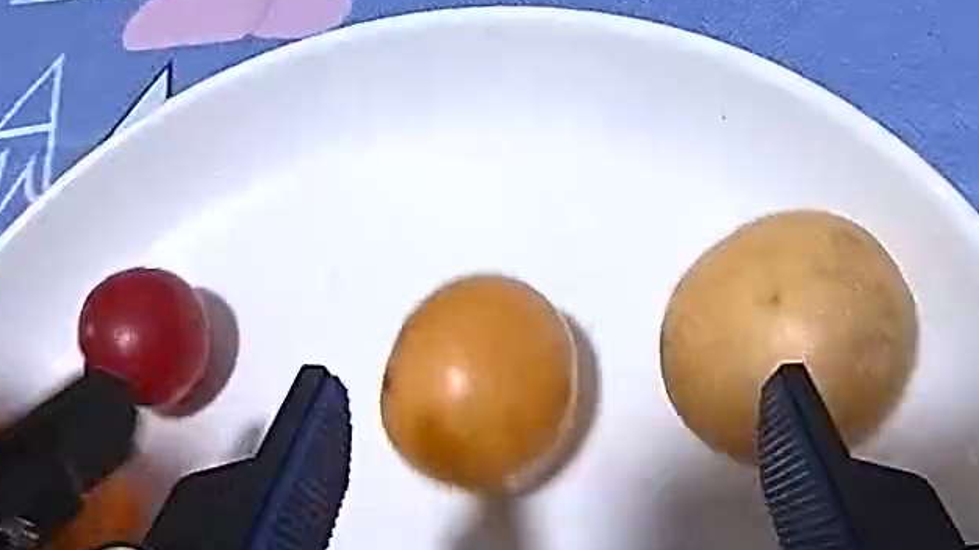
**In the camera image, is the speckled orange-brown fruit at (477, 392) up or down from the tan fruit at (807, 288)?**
down

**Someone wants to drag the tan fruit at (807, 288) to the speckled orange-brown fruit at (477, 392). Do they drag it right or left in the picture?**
left

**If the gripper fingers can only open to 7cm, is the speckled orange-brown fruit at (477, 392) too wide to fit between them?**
no

